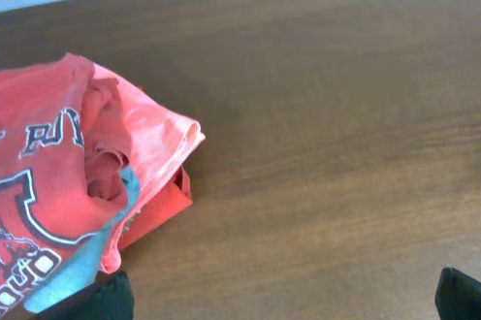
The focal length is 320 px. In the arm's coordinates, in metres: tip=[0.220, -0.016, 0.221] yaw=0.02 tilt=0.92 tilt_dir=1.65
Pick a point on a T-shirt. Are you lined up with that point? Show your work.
T-shirt: at (54, 139)
Where the gripper would land if lowered straight down: (304, 316)
Error right in the image ≈ -0.185 m
Error up in the image ≈ 0.118 m
Image right, in the arm's axes = (cos(yaw), sin(yaw)) = (cos(0.02), sin(0.02)) = (1.000, 0.020)
Image up, in the arm's axes = (-sin(yaw), cos(yaw)) = (-0.020, 1.000)
Move = error right · image right + error up · image up = -0.185 · (1.000, 0.020) + 0.118 · (-0.020, 1.000) = (-0.187, 0.114) m
New position = tip + move = (0.220, -0.016) + (-0.187, 0.114) = (0.033, 0.098) m
Length of the move = √((-0.187)² + 0.114²) = 0.219 m
Lined up (within 0.02 m)? 0.219 ≥ 0.02, so no
